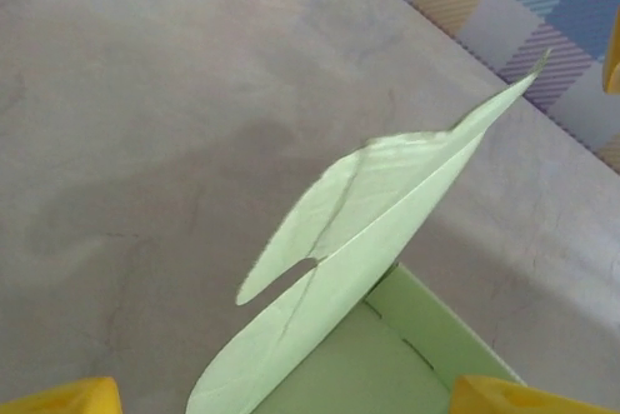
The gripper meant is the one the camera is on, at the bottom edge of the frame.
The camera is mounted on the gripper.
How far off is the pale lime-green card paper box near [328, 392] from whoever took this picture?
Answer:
Around 26.8 centimeters.
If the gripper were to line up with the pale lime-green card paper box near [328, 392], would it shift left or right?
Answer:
I'd say right.
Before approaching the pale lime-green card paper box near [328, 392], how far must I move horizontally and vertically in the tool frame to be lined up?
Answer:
The gripper should go 2.6 centimeters right and 13.0 centimeters down.
